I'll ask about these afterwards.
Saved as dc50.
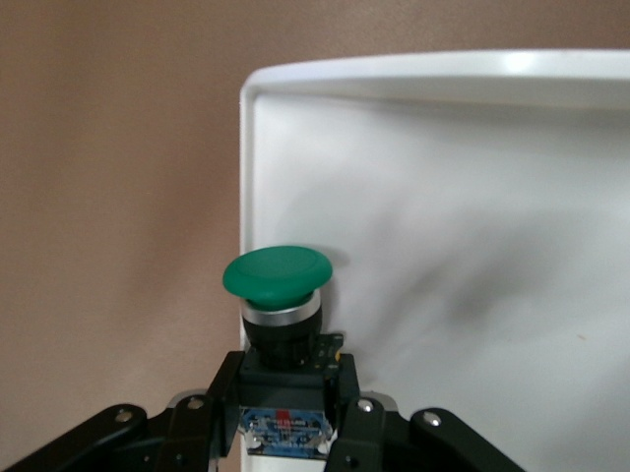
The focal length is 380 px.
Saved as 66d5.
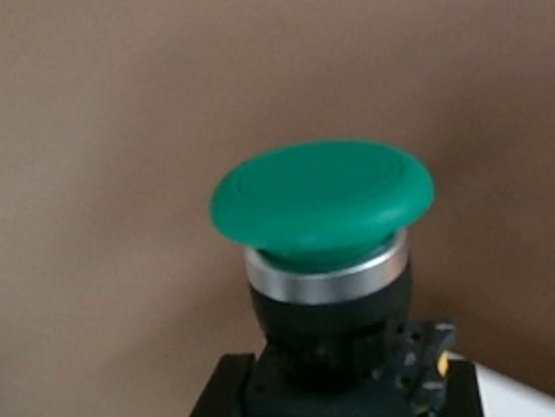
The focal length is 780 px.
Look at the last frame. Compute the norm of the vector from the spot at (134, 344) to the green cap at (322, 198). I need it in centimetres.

36.0 centimetres

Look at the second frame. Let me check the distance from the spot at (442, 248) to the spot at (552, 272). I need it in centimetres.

5.8 centimetres

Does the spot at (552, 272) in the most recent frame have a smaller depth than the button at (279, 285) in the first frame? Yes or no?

no

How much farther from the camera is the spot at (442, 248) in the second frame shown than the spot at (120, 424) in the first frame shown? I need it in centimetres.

29.8 centimetres

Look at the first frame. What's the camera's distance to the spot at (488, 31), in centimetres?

18.6 centimetres

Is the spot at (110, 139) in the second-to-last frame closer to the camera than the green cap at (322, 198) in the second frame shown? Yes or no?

no

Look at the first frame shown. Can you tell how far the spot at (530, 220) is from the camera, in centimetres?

14.5 centimetres

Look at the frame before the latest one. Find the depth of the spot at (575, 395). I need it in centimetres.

16.2 centimetres

